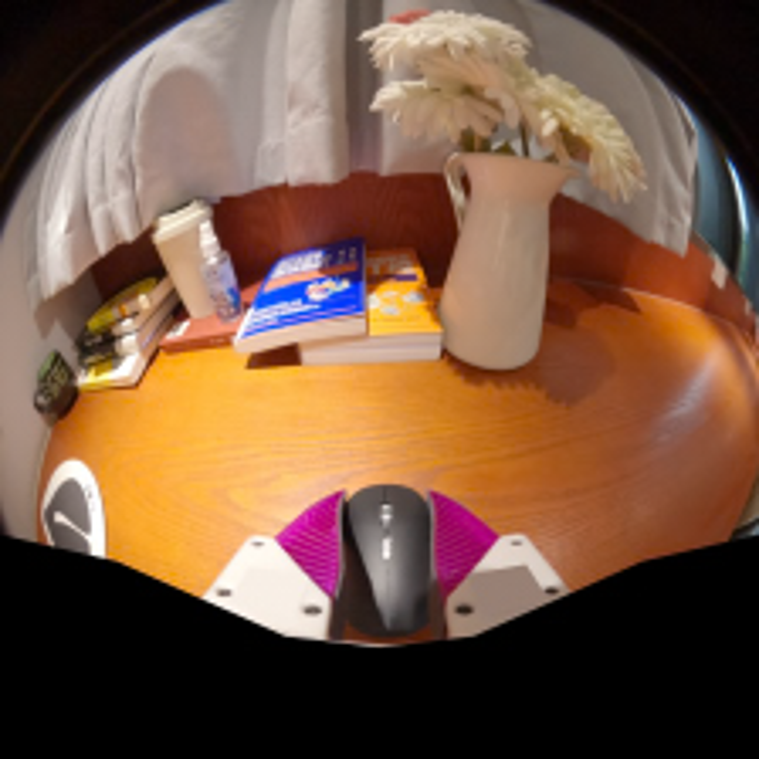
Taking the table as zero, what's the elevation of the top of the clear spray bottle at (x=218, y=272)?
Its top is 0.15 m up.
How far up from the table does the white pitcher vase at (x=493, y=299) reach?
It's 0.21 m tall.
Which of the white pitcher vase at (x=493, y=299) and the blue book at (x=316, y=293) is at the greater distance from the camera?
The blue book is the farther one.
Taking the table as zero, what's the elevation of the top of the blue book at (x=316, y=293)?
Its top is 0.06 m up.
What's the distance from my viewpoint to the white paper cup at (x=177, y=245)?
Estimated at 0.27 m.
